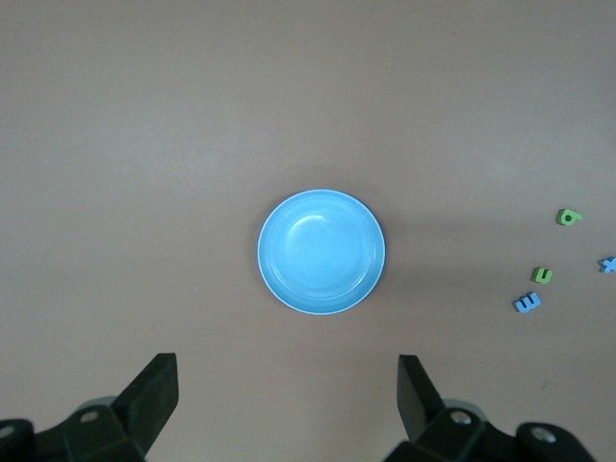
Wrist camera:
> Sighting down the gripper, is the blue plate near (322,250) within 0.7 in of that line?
No
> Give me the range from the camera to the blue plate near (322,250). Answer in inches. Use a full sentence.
Measured from the camera, the blue plate near (322,250) is 23.9 in away.
